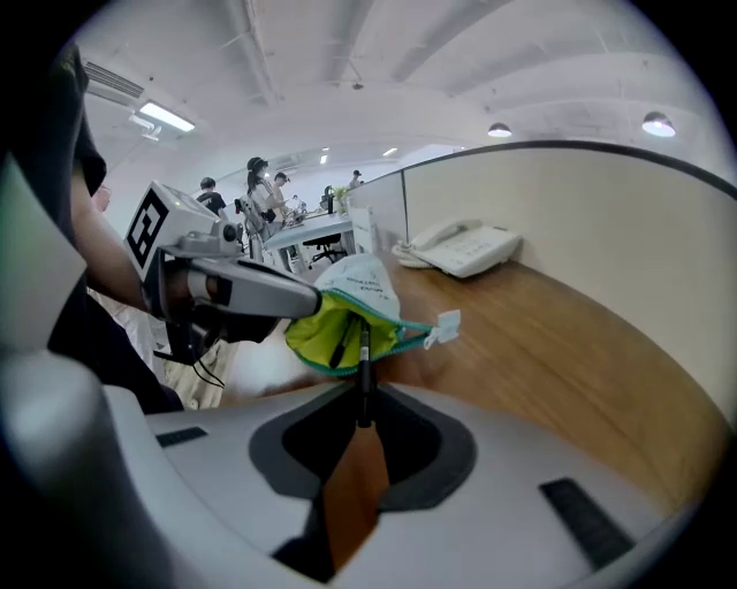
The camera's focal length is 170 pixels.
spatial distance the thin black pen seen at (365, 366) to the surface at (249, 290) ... 99 millimeters.
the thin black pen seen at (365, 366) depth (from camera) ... 119 millimeters.
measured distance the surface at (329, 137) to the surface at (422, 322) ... 4454 millimeters.
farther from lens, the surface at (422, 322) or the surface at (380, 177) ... The surface at (380, 177).
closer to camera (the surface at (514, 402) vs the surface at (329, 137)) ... The surface at (514, 402).
